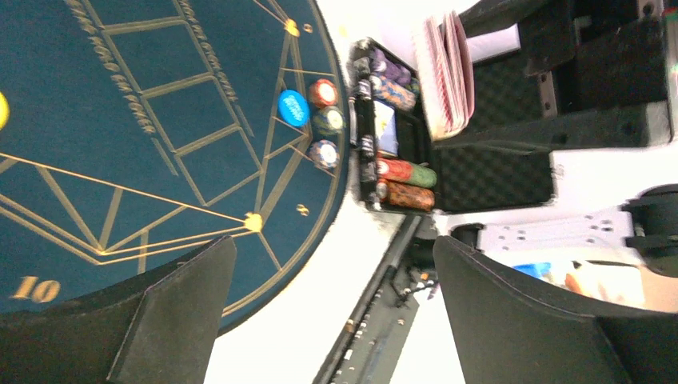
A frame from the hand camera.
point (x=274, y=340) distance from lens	0.415 m
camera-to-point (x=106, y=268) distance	0.293 m
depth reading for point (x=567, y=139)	0.189 m
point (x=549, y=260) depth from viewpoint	0.467 m
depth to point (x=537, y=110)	0.615 m
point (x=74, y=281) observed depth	0.276 m
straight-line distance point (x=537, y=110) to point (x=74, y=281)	0.701 m
